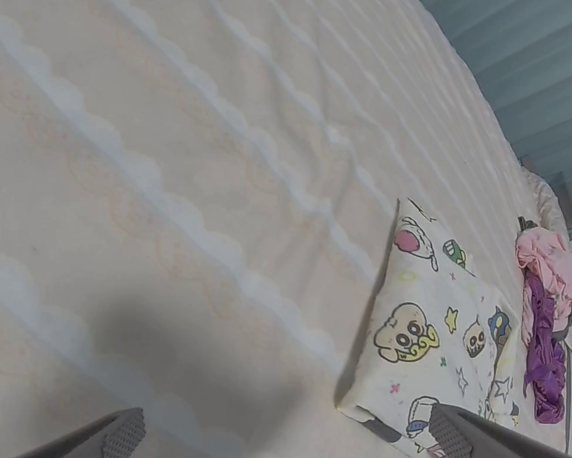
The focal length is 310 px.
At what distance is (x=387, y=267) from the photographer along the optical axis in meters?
0.231

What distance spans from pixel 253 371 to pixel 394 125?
1.022ft

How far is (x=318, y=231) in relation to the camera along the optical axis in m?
0.207

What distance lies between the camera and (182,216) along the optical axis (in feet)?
0.491

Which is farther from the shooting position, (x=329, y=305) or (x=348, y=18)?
(x=348, y=18)

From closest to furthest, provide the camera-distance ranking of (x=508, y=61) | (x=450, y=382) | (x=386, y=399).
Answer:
(x=386, y=399), (x=450, y=382), (x=508, y=61)

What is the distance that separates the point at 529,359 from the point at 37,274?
728 millimetres

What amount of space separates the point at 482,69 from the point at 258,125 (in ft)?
4.899

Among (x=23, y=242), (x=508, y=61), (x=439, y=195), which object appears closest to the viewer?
(x=23, y=242)

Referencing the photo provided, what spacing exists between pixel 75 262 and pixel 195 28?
18.2cm

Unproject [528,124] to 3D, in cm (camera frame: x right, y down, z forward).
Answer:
(116.7, -53.7, 122.3)

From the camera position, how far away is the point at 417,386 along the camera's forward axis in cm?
16.8

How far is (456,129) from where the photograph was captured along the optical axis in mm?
534

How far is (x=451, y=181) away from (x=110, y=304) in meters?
0.445

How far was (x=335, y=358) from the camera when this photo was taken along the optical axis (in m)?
0.180

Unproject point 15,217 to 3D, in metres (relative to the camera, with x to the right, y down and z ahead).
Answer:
(-0.110, -0.008, 0.100)

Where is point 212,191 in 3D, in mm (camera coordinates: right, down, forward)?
(-40, -21, 166)

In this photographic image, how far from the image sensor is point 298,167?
0.705 ft

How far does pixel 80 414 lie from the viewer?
9.1cm

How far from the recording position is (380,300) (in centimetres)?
20.4

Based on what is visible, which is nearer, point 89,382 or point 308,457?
point 89,382

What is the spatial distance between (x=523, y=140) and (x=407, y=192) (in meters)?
1.603
